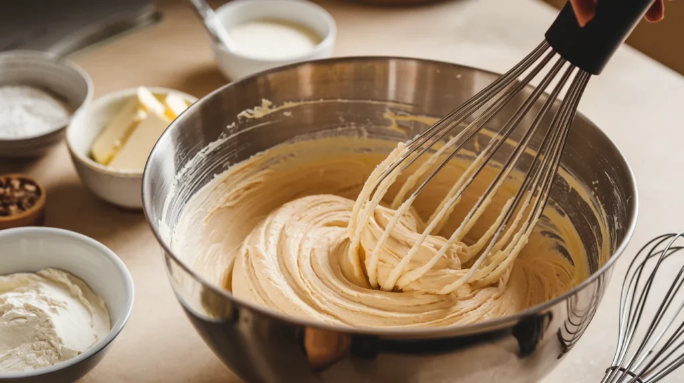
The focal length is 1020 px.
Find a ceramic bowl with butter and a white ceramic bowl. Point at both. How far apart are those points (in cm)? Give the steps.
Ceramic bowl with butter: at (118, 141), depth ≈ 68.3 cm
White ceramic bowl: at (85, 137), depth ≈ 68.9 cm
Offset in the image plane ≈ 2.4 cm
Depth offset = 68.9 - 68.3 = 0.6 cm
Straight-line distance = √(offset in the image plane² + depth offset²) = √(2.4² + 0.6²) = 2.5 cm
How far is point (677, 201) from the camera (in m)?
0.694
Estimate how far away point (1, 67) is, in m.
0.755
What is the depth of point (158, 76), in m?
0.810
